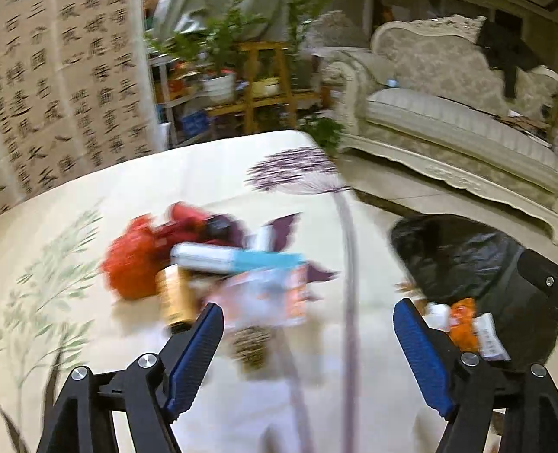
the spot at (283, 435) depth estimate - 113 mm
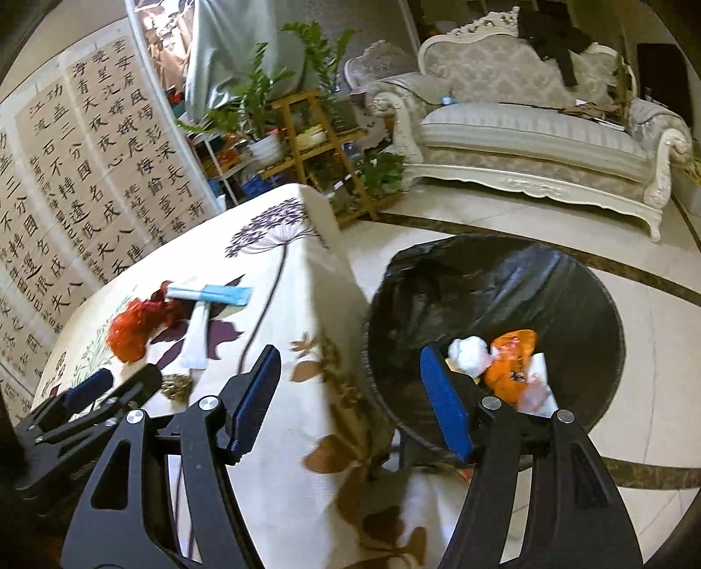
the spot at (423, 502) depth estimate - 160 mm
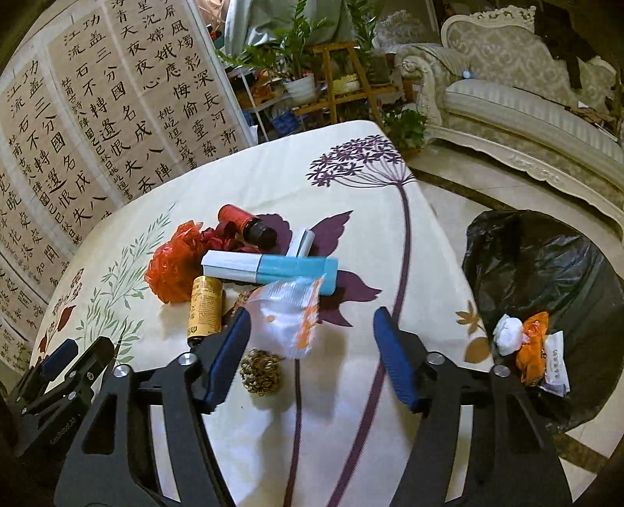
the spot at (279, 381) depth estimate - 121 mm
